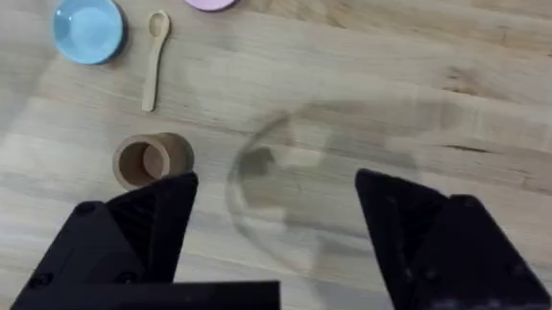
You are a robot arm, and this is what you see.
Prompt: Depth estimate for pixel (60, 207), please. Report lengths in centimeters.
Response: 40.7cm

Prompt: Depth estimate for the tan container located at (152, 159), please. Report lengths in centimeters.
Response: 37.8cm

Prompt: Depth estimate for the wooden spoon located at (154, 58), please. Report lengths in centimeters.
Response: 38.6cm

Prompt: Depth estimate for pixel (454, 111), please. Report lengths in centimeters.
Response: 38.3cm

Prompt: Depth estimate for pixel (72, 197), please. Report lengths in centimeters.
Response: 40.5cm

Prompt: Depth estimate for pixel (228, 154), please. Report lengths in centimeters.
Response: 39.5cm

